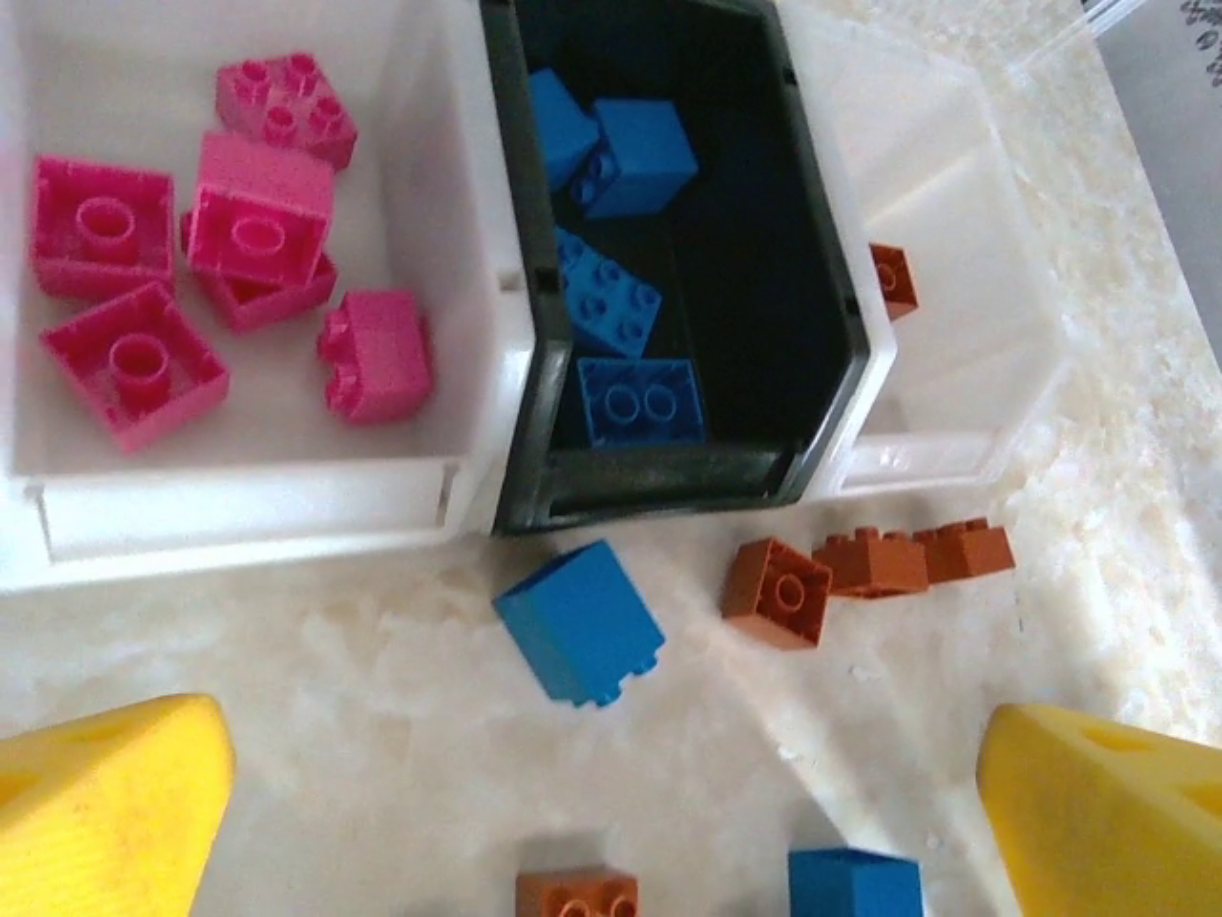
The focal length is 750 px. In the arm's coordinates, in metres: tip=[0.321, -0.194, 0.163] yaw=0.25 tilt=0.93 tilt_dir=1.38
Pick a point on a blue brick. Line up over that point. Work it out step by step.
Blue brick: at (579, 621)
Spot straight below the gripper: (347, 738)
Gap right in the image: about 0.056 m
Gap up in the image: about 0.033 m
Image right, in the arm's axes = (cos(yaw), sin(yaw)) = (cos(0.25), sin(0.25)) = (0.969, 0.247)
Image up, in the arm's axes = (-sin(yaw), cos(yaw)) = (-0.247, 0.969)
Move = gap right * image right + gap up * image up = 0.056 * (0.969, 0.247) + 0.033 * (-0.247, 0.969) = (0.046, 0.046) m
New position = tip + move = (0.321, -0.194) + (0.046, 0.046) = (0.367, -0.148) m
Length of the move = sqrt(0.046^2 + 0.046^2) = 0.065 m
Already lined up (within 0.02 m)? 0.065 >= 0.02, so no
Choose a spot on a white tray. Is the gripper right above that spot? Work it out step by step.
White tray: at (249, 507)
Spot straight below the gripper: (347, 738)
Gap right in the image: about -0.038 m
Gap up in the image: about 0.052 m
Image right, in the arm's axes = (cos(yaw), sin(yaw)) = (cos(0.25), sin(0.25)) = (0.969, 0.247)
Image up, in the arm's axes = (-sin(yaw), cos(yaw)) = (-0.247, 0.969)
Move = gap right * image right + gap up * image up = -0.038 * (0.969, 0.247) + 0.052 * (-0.247, 0.969) = (-0.050, 0.041) m
New position = tip + move = (0.321, -0.194) + (-0.050, 0.041) = (0.271, -0.153) m
Length of the move = sqrt((-0.050)^2 + 0.041^2) = 0.065 m
Lined up (within 0.02 m)? 0.065 >= 0.02, so no
